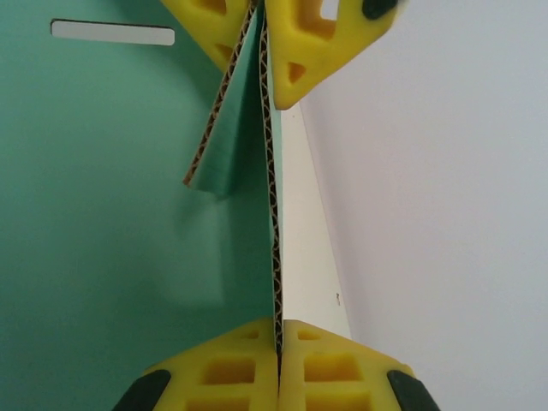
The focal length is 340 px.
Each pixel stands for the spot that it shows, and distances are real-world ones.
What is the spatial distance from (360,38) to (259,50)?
2.3 centimetres

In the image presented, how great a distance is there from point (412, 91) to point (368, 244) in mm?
234

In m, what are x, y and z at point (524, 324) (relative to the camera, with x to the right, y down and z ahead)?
(0.341, 0.163, 0.454)

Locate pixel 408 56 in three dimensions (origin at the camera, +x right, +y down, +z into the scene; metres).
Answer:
(0.177, -0.197, 0.440)

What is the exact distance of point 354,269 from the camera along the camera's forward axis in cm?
55.0

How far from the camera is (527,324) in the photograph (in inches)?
17.82

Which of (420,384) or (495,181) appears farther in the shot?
(495,181)

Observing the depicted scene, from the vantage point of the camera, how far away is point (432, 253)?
48.8 cm

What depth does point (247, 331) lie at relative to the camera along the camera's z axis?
0.265ft

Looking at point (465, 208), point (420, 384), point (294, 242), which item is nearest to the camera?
point (420, 384)

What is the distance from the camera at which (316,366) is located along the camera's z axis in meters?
0.071

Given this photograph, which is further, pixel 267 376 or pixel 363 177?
pixel 363 177

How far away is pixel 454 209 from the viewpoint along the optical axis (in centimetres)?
46.0

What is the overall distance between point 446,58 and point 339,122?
159 millimetres

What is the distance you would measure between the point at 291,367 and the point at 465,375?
1.897ft

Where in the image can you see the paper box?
(104, 188)

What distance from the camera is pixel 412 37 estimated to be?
1.420 ft

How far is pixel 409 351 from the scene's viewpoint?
542mm
